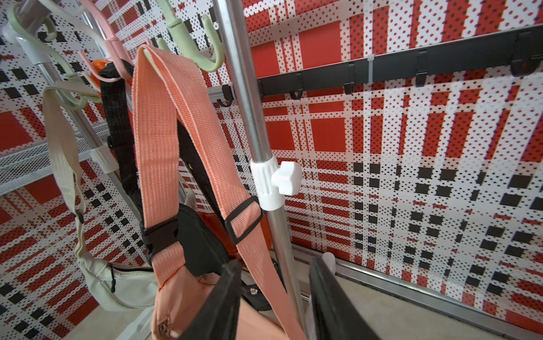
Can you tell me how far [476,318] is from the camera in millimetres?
374

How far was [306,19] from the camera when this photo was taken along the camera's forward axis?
302mm

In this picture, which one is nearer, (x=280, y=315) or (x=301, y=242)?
(x=280, y=315)

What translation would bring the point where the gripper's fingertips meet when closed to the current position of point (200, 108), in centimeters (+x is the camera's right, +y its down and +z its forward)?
(-6.5, -10.0, 7.3)

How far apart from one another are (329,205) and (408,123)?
25.0 centimetres

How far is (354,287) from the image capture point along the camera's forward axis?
46.2 centimetres

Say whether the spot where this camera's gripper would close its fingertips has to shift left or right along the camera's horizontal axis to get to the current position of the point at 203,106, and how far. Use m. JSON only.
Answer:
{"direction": "left", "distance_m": 0.064}

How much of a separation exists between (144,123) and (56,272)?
2.208ft

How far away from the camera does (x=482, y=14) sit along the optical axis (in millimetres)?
216

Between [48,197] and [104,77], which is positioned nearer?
[104,77]

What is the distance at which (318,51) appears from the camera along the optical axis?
316 millimetres

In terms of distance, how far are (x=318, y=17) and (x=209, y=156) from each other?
0.270 meters

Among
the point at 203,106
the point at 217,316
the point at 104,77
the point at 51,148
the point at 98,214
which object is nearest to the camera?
the point at 217,316

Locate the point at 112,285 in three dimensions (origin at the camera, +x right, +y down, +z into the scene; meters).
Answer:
(-0.296, 0.203, 0.350)

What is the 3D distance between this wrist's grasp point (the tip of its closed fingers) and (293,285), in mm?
192

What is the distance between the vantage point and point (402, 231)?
1.382ft

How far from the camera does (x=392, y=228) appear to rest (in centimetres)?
43.0

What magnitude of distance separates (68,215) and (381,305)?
33.55 inches

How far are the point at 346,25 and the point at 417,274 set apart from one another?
51.9 cm

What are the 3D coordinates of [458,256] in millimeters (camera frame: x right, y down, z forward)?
(373, 167, 382)

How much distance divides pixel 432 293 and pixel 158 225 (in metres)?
0.571

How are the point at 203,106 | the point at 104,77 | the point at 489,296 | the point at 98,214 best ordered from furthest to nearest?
the point at 98,214 → the point at 489,296 → the point at 104,77 → the point at 203,106

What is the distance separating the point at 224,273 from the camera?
8.2cm

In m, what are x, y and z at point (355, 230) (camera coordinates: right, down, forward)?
(0.210, 0.151, 0.489)

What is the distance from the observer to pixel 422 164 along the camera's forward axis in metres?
0.331

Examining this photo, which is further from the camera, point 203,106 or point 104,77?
point 104,77

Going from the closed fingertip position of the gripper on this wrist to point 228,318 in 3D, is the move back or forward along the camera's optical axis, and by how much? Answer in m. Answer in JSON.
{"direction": "back", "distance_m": 0.021}
